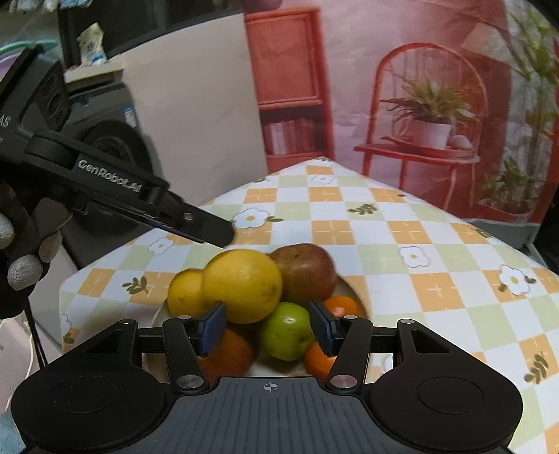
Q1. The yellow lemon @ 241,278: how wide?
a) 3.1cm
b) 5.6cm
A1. b

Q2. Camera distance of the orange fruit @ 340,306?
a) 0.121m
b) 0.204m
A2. b

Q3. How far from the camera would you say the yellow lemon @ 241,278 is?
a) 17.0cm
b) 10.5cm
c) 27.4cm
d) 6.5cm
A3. a

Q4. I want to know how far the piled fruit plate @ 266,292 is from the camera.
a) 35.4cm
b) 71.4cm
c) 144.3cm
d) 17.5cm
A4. d

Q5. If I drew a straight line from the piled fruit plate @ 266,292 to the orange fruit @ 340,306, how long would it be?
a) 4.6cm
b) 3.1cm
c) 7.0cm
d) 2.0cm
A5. c

